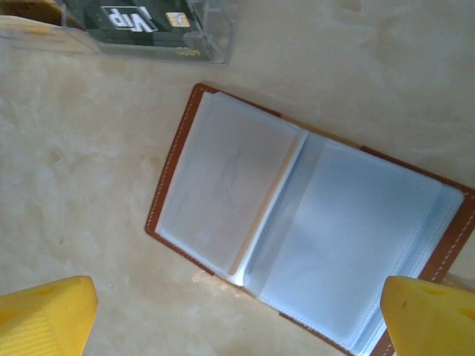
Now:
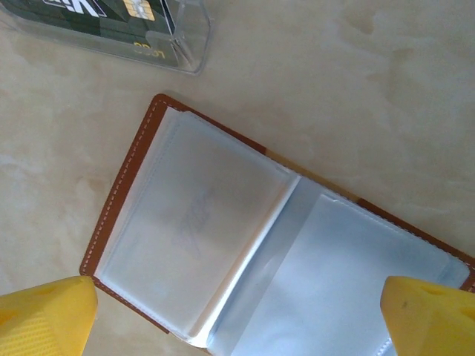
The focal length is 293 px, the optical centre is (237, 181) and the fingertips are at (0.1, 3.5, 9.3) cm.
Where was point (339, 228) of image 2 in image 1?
[344, 170]
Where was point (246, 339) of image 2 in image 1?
[275, 275]
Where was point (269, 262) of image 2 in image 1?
[289, 206]
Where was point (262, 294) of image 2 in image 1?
[285, 235]
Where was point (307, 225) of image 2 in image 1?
[317, 170]
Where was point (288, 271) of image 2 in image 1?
[305, 212]
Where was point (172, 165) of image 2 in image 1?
[209, 135]
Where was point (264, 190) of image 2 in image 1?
[280, 145]
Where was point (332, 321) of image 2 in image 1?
[347, 254]
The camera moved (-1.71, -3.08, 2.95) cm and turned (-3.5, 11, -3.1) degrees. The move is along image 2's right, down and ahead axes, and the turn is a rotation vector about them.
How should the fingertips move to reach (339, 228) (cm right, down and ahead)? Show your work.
Match in image 1: (344, 170)
Lens distortion: small
Without the rotation = (344, 170) rotated by (3.5, -11, 3.1) degrees = (285, 157)
Shift in y = 157 - 228 = -71 px
Pixels from centre = 157 - 181 = -24 px
Depth = (focal length * move down - pixels from centre * move ahead) / shift = (293 * (-3.08) - (-24) * 2.95) / (-71) = (-902.44 - (-70.8)) / (-71) = -831.64 / (-71) = 11.7 cm
Right of the camera = (x - centre x) * depth / focal length = (339 - 237) * 11.7 / 293 = 4.1 cm
Down from the camera = (y - centre y) * depth / focal length = (228 - 181) * 11.7 / 293 = 1.9 cm
Offset = (right, down, depth) - fingertips = (4.1, 1.9, 11.7) - (0.1, 3.5, 9.3) = (4.0, -1.6, 2.4) cm
Would closing now pinch that exact spot? no
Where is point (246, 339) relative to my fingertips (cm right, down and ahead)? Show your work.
Match in image 1: (275, 275)
Lens distortion: small
Without the rotation = (275, 275) rotated by (3.5, -11, 3.1) degrees = (214, 256)
Shift in y = 256 - 339 = -83 px
Pixels from centre = 256 - 181 = 75 px
Depth = (focal length * move down - pixels from centre * move ahead) / shift = (293 * (-3.08) - 75 * 2.95) / (-83) = (-902.44 - 221.25) / (-83) = -1123.69 / (-83) = 13.5 cm
Right of the camera = (x - centre x) * depth / focal length = (246 - 237) * 13.5 / 293 = 0.4 cm
Down from the camera = (y - centre y) * depth / focal length = (339 - 181) * 13.5 / 293 = 7.3 cm
Offset = (right, down, depth) - fingertips = (0.4, 7.3, 13.5) - (0.1, 3.5, 9.3) = (0.3, 3.8, 4.2) cm
Would closing now pinch that exact spot? no
